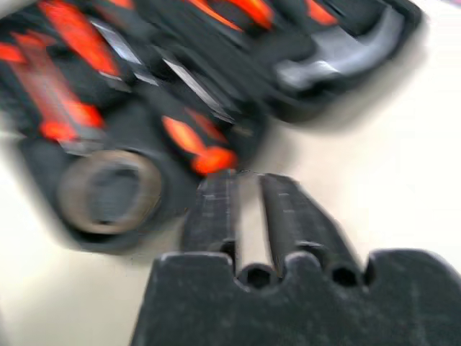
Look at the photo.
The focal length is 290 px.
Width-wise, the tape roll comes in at 0.060 metres.
